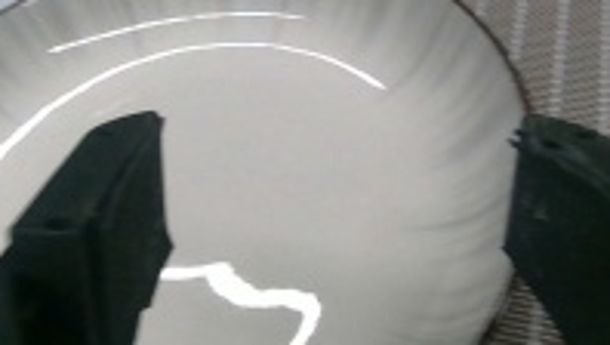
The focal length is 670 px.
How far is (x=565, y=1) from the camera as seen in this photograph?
8.45 inches

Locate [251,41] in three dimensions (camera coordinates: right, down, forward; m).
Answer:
(-0.018, -0.044, 0.224)

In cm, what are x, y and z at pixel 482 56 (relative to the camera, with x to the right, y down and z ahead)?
(4.6, -3.0, 17.6)

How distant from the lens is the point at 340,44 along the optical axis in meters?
0.21

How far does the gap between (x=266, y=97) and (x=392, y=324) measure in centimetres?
8.6

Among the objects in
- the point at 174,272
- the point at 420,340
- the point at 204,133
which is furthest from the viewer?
the point at 204,133

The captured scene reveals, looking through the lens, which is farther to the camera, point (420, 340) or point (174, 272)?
point (174, 272)

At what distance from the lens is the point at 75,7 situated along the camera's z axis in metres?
0.21

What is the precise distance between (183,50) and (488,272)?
0.13 metres

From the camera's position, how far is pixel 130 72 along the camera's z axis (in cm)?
22.2

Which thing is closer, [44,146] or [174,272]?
[174,272]

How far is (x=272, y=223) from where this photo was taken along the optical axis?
0.583 feet

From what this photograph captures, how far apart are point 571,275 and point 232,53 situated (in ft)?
0.53

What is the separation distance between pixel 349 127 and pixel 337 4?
0.04 metres

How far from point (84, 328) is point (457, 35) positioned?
13.8 centimetres

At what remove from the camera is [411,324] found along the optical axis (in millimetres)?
152

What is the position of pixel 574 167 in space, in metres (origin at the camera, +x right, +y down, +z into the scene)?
(0.033, -0.001, 0.084)

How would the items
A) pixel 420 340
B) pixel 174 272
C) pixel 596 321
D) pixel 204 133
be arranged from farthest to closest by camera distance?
pixel 204 133 → pixel 174 272 → pixel 420 340 → pixel 596 321

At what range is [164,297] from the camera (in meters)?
0.17

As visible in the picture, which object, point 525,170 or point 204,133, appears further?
point 204,133

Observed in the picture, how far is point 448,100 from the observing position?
0.598 ft

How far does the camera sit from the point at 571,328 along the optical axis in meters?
0.09

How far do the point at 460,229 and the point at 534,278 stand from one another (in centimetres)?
7.0
